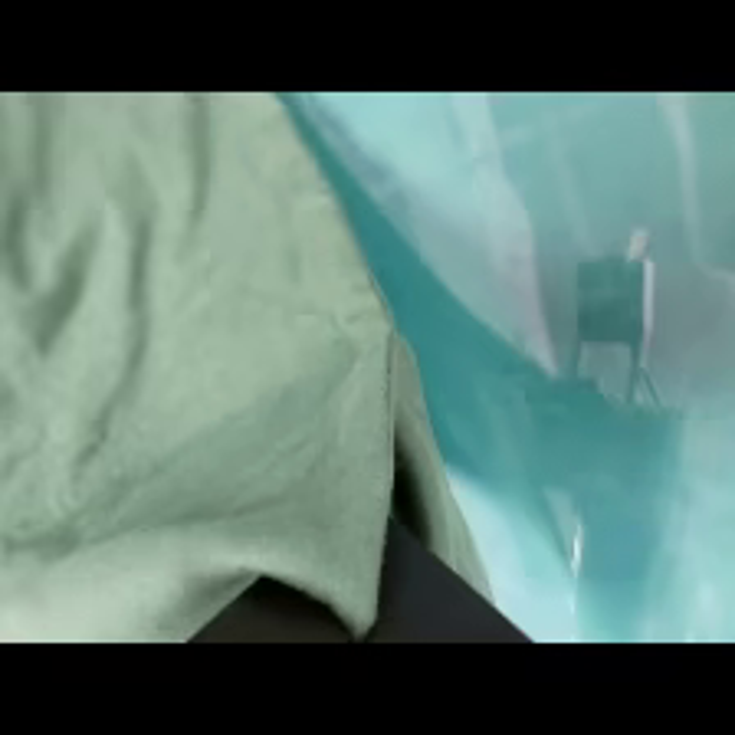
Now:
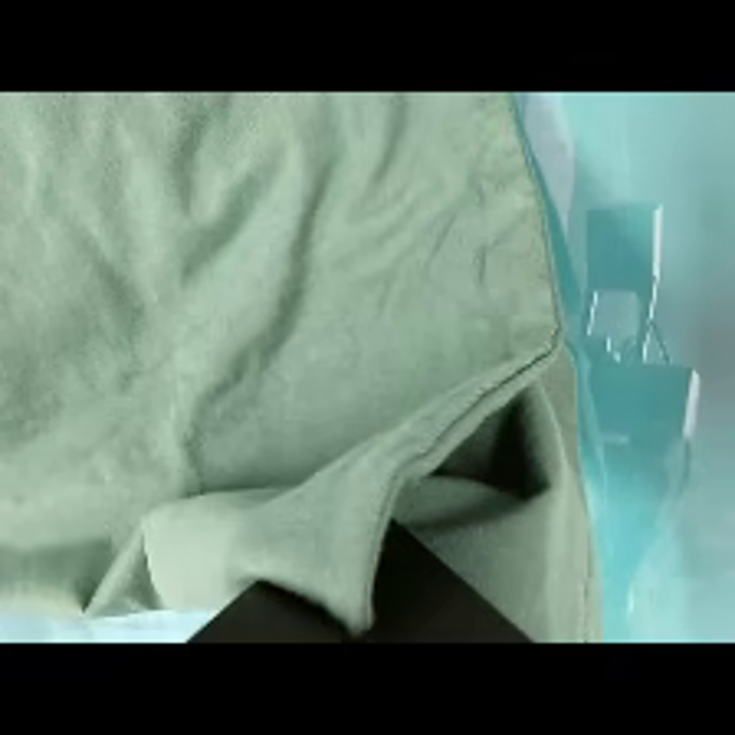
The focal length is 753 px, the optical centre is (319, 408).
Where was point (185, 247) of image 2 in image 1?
[42, 327]
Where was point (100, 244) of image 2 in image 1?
out of view
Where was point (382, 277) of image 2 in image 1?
[223, 308]
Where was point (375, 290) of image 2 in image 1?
[220, 321]
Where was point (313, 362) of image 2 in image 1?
[180, 404]
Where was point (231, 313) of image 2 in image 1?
[96, 377]
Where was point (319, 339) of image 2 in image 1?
[181, 381]
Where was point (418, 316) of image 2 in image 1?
[262, 335]
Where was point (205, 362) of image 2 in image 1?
[83, 430]
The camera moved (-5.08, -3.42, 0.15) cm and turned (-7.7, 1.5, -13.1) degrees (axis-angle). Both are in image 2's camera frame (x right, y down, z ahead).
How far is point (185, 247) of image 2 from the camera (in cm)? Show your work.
Match in image 1: (42, 327)
Lens distortion: small
Without the rotation = (42, 327) rotated by (7.7, -1.5, 13.1) degrees = (49, 156)
Parallax in x = 49 − 185 = -136 px
Pixels from centre = 49 − 319 = -270 px
Depth = (focal length × move right − pixels from centre × move ahead) / parallax = (753 × (-5.08) − (-270) × 0.15) / (-136) = (-3825.24 − (-40.5)) / (-136) = -3784.74 / (-136) = 27.8 cm
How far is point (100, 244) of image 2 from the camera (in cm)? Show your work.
Match in image 1: out of view, so can't triangulate
Estimated depth ≈ 28.6 cm
